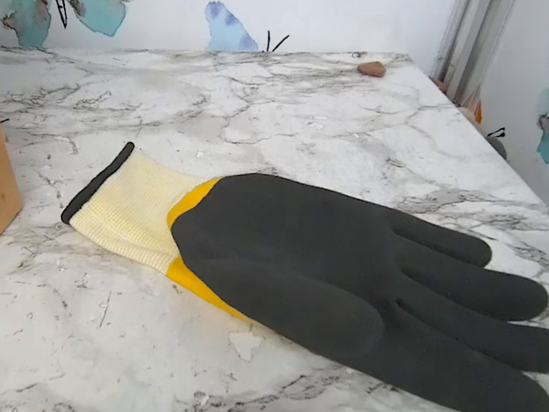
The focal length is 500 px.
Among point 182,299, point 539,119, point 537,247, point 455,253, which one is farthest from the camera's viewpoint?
point 539,119

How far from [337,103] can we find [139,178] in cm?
20.0

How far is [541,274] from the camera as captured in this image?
0.302 m

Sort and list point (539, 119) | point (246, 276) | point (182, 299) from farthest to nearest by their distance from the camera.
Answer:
point (539, 119), point (182, 299), point (246, 276)

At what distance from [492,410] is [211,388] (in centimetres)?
11.2

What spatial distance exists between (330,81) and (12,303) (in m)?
0.327

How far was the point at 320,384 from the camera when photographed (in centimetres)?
22.5

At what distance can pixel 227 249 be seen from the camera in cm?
24.4

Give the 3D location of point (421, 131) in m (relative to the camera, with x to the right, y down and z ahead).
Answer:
(0.108, -0.053, 0.411)

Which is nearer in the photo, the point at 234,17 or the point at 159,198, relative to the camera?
the point at 159,198

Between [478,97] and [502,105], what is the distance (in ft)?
0.113

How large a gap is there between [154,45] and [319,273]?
32.3cm

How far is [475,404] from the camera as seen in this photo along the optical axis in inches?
8.46

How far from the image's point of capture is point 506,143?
0.495 m

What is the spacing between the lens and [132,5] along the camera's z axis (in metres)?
0.451

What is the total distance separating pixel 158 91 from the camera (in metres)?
0.404

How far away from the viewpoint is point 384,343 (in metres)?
0.225

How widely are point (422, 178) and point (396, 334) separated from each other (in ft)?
0.517

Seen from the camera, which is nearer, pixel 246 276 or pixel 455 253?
pixel 246 276

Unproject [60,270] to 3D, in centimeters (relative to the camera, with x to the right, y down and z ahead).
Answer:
(-11.1, 3.1, 24.3)

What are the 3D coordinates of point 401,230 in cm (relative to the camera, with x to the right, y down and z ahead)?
(6.3, 1.2, 27.7)

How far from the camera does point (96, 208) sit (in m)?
0.261
